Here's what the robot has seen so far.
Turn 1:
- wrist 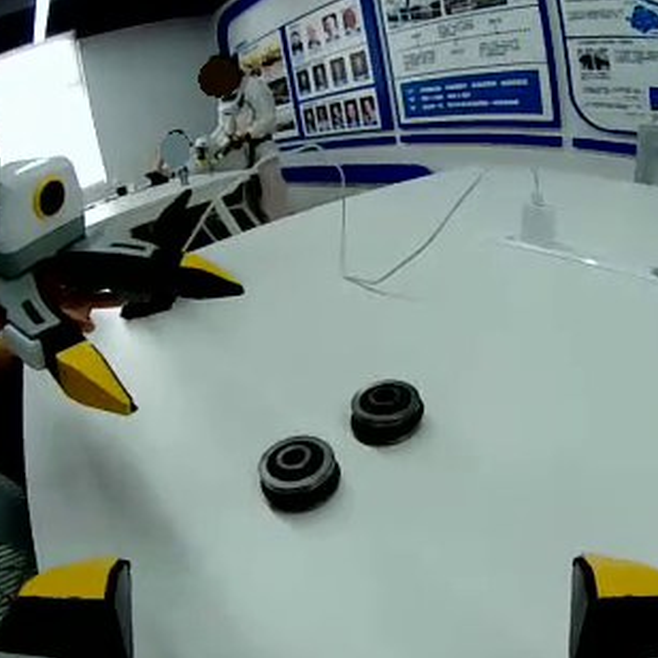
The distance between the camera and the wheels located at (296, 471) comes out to 22.5 centimetres.
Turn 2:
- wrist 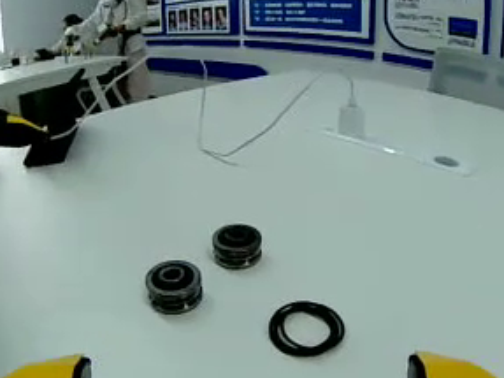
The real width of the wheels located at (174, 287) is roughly 3.7 centimetres.
